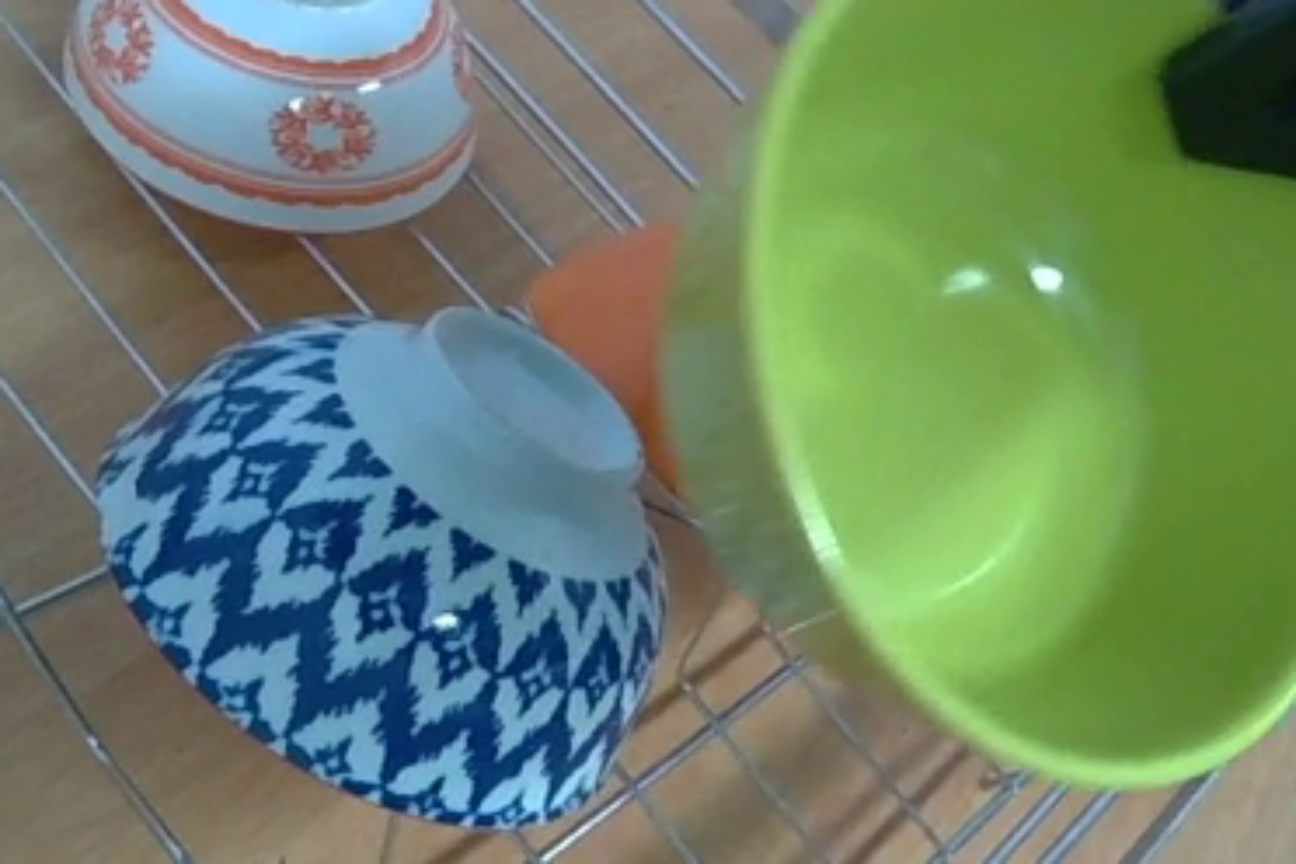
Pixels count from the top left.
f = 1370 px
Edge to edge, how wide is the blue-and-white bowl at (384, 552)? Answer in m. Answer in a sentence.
The estimated width of the blue-and-white bowl at (384, 552) is 0.103 m.

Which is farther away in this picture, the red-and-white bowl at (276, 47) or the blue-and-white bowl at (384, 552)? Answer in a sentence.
Checking the red-and-white bowl at (276, 47) against the blue-and-white bowl at (384, 552), the farther from the camera turns out to be the red-and-white bowl.

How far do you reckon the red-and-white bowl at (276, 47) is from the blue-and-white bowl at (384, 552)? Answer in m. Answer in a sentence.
The segment joining the red-and-white bowl at (276, 47) and the blue-and-white bowl at (384, 552) has a length of 0.192 m.

